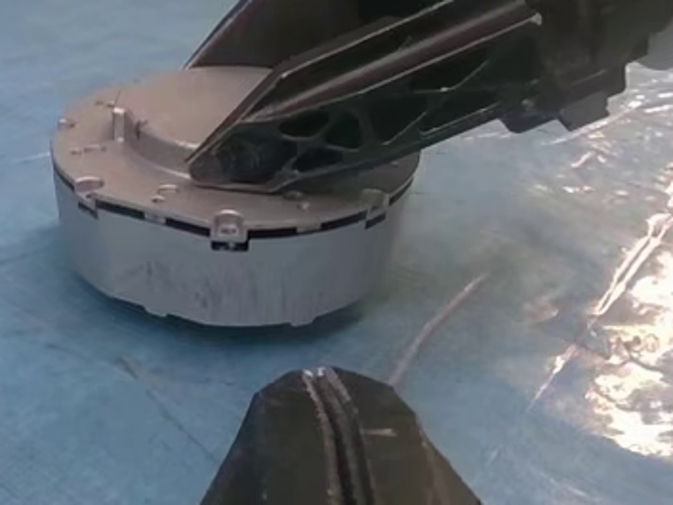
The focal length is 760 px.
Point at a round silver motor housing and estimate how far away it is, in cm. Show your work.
Location: (225, 258)
Edge pixels: (58, 196), (403, 196)
Apparent size = 403 - 58 = 345 px
Actual size ≈ 7.9 cm
Depth = focal length × actual size / apparent size = 760 × 7.9 / 345 = 17.4 cm
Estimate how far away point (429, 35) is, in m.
0.141
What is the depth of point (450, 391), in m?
0.174
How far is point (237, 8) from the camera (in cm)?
19.9
